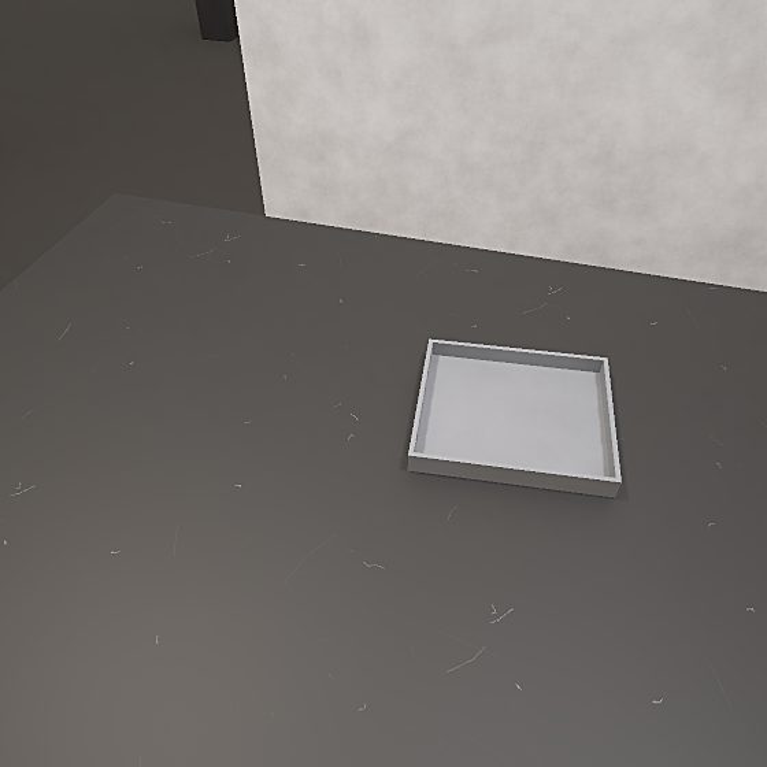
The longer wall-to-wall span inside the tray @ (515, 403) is 11.4 centimeters.
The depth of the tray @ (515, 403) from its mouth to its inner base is 1.2 centimeters.
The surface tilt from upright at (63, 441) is 90°.
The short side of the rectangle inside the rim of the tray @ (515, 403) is 9.8 centimeters.
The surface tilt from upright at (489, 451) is 90°.
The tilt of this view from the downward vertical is 45°.
